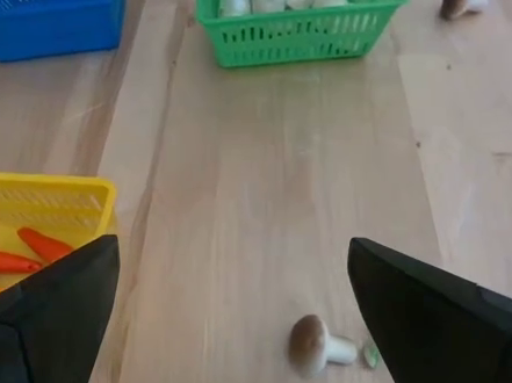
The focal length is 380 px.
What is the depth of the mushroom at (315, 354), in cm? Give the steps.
True span ≈ 2.6 cm
Edge pixels: (301, 373), (330, 334)
Span in the image = √((330 − 301)² + (373 − 334)²) = 49 px
Distance from the camera = focal length × true span / span in the image = 380 × 2.6 / 49 = 20.2 cm
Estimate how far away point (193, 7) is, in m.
0.379
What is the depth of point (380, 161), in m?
0.264
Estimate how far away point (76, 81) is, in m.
0.345
